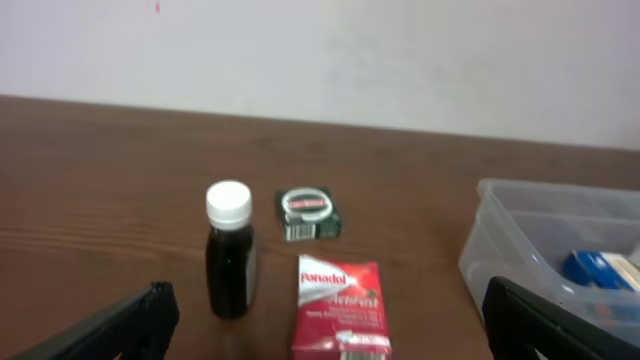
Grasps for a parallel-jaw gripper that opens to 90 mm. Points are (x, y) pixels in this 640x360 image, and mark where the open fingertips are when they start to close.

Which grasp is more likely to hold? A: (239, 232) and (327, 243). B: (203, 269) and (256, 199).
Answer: B

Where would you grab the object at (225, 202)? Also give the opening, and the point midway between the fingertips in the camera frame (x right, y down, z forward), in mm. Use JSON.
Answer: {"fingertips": [[192, 235], [266, 228]], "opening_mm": 51, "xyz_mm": [-65, 36, 231]}

